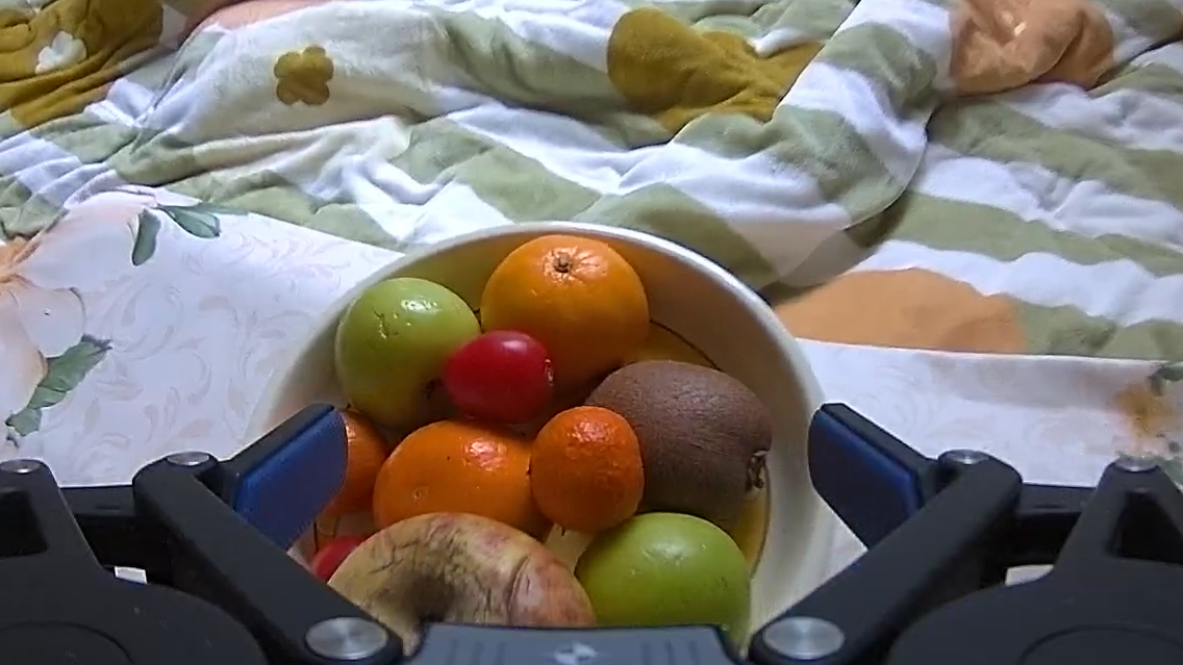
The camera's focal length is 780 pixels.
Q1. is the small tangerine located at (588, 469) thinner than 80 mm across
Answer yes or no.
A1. Yes

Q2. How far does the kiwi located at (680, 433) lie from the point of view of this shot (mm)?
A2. About 223 mm

